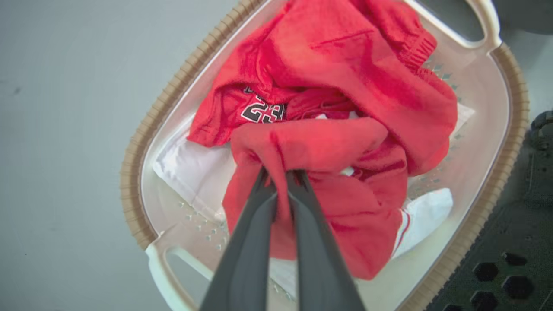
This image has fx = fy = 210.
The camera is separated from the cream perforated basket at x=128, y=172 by 13.8 centimeters.
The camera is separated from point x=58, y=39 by 31.7 centimeters.
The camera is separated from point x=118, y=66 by 31.6 centimeters.
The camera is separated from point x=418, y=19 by 17.9 centimeters.
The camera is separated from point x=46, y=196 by 29.4 centimeters.
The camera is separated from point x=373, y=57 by 16.8 centimeters.
